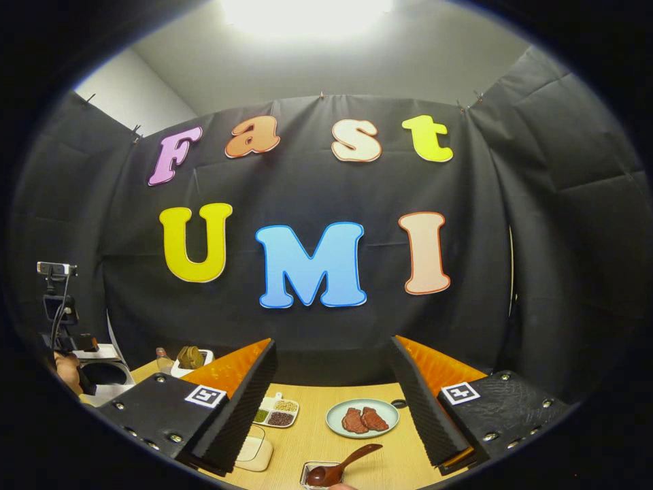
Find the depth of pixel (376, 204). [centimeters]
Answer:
roughly 72.8 centimeters
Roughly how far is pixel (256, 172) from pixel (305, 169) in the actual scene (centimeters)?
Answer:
roughly 18.9 centimeters
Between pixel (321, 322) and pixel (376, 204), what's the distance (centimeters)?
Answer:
roughly 49.0 centimeters
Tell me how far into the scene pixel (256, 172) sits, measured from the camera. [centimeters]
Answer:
roughly 75.3 centimeters
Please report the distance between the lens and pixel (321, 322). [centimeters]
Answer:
roughly 68.3 centimeters
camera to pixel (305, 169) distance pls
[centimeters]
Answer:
roughly 75.3 centimeters
